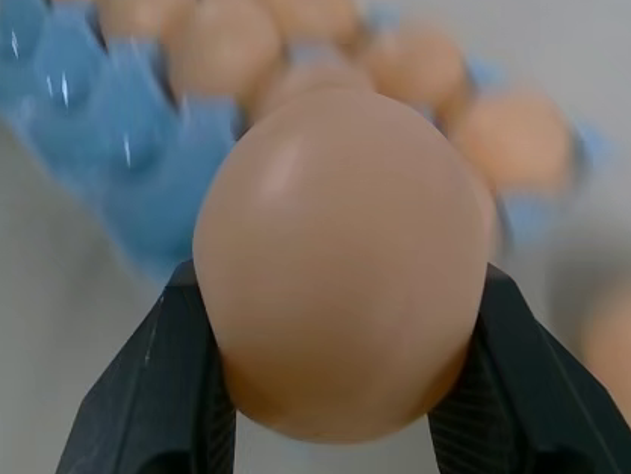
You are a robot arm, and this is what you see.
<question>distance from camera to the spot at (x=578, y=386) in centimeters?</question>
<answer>6.4 cm</answer>
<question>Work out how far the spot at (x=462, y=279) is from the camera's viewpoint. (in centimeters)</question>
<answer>6.8 cm</answer>
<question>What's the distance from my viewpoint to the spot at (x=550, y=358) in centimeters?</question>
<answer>6.7 cm</answer>
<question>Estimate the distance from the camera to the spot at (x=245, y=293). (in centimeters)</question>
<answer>6.6 cm</answer>
